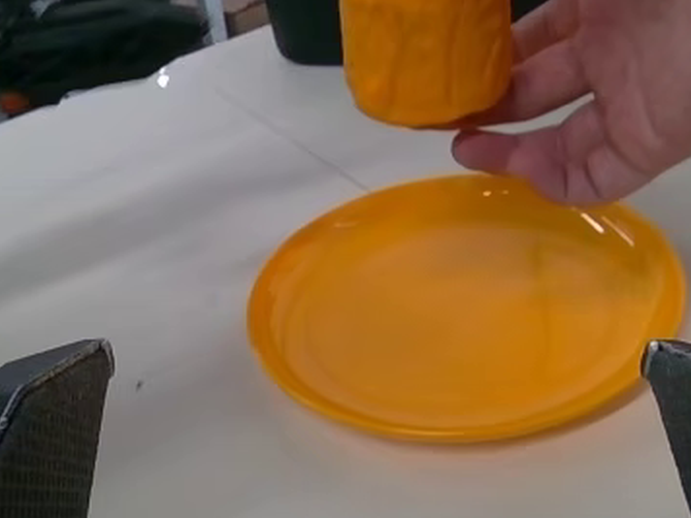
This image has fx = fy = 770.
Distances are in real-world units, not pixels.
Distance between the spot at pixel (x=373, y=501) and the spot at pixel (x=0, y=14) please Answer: 22.7cm.
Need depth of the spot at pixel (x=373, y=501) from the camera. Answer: 27.8cm.
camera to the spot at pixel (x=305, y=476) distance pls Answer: 29.5cm.
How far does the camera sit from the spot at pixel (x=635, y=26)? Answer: 23.7cm.
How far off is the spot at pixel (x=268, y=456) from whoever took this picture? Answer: 30.6cm.
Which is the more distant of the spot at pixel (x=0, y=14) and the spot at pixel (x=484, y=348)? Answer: The spot at pixel (x=484, y=348).
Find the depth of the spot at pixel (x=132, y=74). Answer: 29.3cm.
